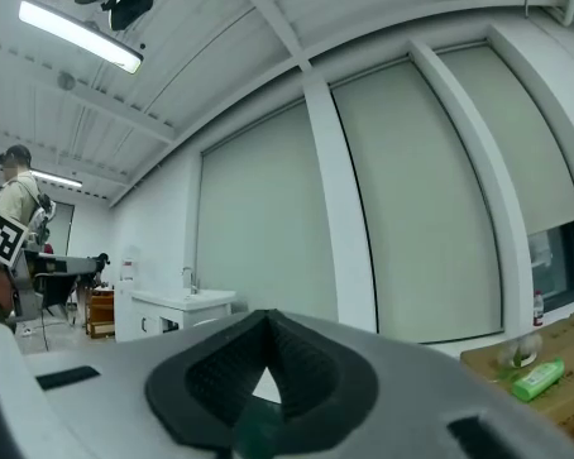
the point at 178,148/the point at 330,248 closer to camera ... point at 330,248
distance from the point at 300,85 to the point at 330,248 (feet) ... 4.8
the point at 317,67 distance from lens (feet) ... 4.5
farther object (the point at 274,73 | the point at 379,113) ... point at 274,73
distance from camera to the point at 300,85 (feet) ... 4.8
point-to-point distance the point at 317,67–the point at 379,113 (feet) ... 2.3
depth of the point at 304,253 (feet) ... 4.7
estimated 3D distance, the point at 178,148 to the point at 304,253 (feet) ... 7.8
